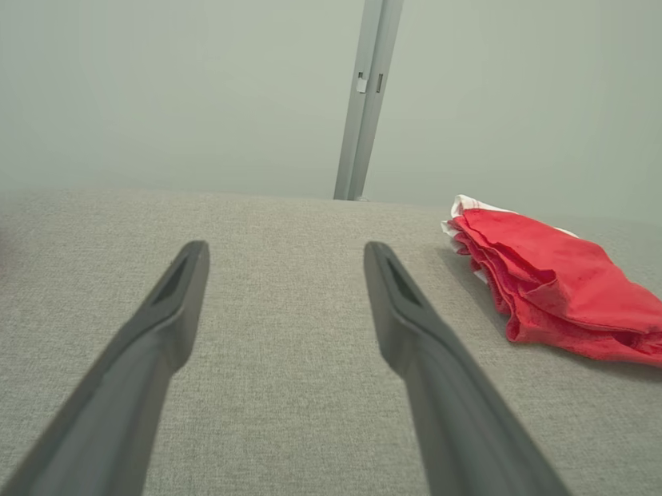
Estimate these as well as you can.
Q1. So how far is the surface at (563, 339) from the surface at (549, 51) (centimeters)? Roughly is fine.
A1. It's about 71 centimeters.

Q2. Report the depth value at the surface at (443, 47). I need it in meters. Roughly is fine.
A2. 0.76 meters, roughly.

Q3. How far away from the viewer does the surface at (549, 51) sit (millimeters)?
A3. Roughly 803 millimeters from the viewpoint.

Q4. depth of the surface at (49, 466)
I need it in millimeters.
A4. Estimated at 49 millimeters.

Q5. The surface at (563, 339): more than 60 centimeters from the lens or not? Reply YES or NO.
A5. NO

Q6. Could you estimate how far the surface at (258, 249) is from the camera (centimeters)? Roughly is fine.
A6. About 37 centimeters from the camera.

